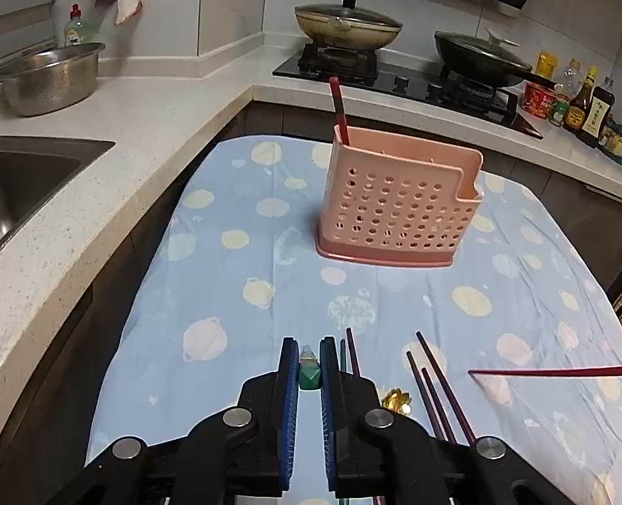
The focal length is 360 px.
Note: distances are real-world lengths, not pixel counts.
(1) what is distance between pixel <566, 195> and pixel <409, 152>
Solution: approx. 0.725 meters
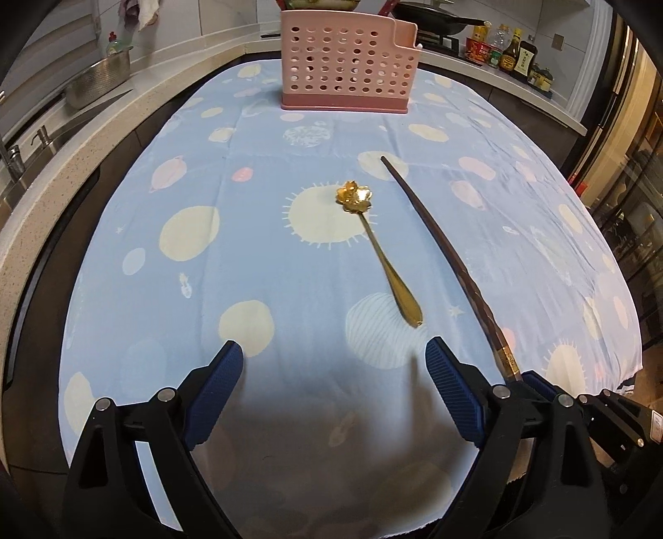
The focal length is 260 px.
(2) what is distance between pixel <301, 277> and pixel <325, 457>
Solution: approx. 0.106 meters
